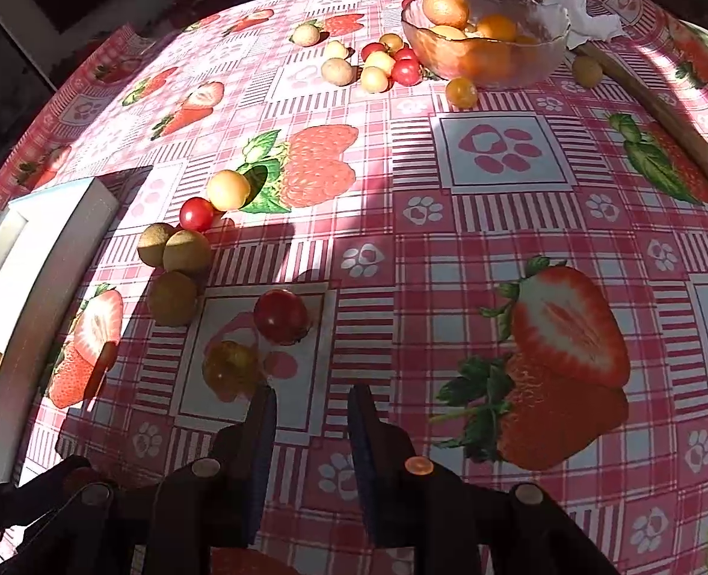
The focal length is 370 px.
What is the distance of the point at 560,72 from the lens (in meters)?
0.22

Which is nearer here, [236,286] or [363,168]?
[236,286]

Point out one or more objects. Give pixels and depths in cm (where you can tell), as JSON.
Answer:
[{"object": "wooden stick", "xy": [688, 137]}, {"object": "red cherry tomato", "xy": [281, 315], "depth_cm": 14.5}]

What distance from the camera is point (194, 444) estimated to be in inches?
5.50

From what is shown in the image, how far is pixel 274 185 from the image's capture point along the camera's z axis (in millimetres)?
209

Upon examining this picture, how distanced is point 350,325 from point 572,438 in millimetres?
101

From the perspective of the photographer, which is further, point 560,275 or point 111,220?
point 111,220

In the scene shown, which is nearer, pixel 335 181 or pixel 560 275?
pixel 560 275

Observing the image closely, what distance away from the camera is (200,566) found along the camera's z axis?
4.7cm

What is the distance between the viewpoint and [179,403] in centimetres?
15.1

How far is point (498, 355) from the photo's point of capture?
13.4 centimetres

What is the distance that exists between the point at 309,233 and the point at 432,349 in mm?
85

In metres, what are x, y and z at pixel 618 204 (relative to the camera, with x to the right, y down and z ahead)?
(0.140, -0.044, 0.154)

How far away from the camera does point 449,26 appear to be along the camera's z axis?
221mm

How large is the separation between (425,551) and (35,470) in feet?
0.78

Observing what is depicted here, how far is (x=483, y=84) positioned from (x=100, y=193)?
0.911ft

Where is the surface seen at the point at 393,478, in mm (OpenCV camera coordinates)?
(9, 39, 70)

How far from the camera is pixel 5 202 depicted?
0.988 feet
